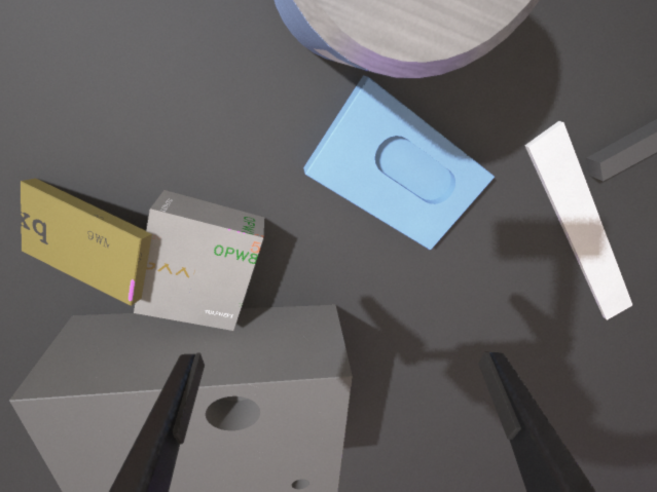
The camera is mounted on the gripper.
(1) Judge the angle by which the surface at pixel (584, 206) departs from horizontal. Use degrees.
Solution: 0
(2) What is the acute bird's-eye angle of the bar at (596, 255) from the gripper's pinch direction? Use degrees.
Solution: 51
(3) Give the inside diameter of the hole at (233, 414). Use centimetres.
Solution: 3.2
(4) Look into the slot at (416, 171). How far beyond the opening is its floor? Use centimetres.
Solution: 0.7
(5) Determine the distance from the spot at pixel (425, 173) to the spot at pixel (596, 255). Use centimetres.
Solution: 16.3
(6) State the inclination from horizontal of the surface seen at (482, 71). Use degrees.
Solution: 0
